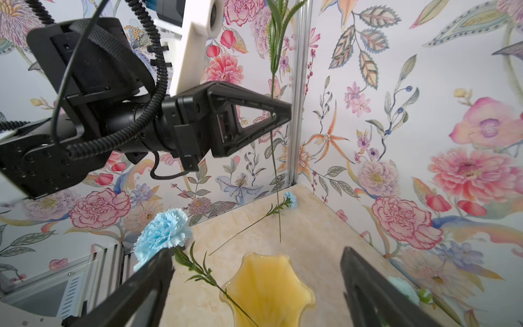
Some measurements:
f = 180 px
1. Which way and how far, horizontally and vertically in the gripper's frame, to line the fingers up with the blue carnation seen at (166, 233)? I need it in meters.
You'd move 0.109m to the left and 0.088m down.
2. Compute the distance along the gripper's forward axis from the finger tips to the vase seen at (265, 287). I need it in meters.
Something like 0.153m.
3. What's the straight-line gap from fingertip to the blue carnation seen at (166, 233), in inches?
The gap is 6.7in.
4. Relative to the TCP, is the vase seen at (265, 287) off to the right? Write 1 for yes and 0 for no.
1
